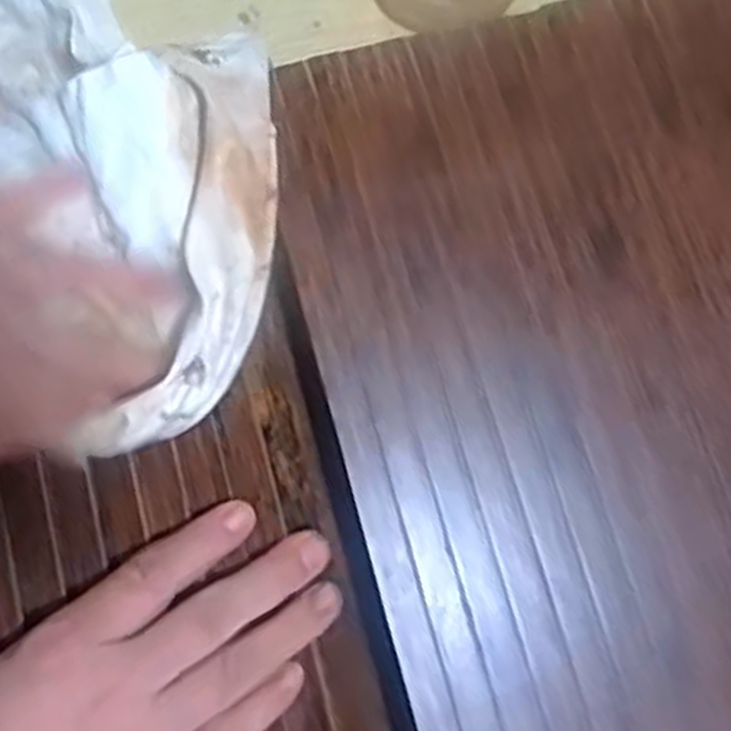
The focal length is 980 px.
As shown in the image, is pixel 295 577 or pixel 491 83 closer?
pixel 295 577

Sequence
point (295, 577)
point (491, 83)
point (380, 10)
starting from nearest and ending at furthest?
point (295, 577)
point (491, 83)
point (380, 10)

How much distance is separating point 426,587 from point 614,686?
0.243 ft

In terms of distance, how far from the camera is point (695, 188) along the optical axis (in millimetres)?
427

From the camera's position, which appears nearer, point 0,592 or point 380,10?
point 0,592

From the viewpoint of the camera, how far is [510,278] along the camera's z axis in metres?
0.414

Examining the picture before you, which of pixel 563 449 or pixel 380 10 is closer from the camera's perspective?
pixel 563 449

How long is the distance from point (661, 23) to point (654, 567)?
227 mm

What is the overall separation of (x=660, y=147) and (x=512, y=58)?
73 millimetres

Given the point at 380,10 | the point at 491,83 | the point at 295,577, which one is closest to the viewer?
the point at 295,577

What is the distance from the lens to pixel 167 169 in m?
0.373

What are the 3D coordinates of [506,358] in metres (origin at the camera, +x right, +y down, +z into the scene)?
(0.056, -0.005, 0.411)

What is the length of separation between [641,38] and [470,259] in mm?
128

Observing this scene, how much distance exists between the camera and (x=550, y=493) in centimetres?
40.7

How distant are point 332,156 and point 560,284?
0.353 feet

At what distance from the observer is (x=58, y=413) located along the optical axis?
36.4 centimetres

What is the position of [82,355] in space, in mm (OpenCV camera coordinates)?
(-108, -4, 370)

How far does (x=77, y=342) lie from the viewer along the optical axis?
0.371 metres

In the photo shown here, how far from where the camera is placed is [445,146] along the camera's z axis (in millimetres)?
416

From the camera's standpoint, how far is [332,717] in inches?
15.18

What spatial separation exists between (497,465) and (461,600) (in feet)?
0.171

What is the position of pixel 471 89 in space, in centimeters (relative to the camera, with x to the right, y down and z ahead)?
(4.6, -12.0, 42.3)

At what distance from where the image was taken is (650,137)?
1.401 ft
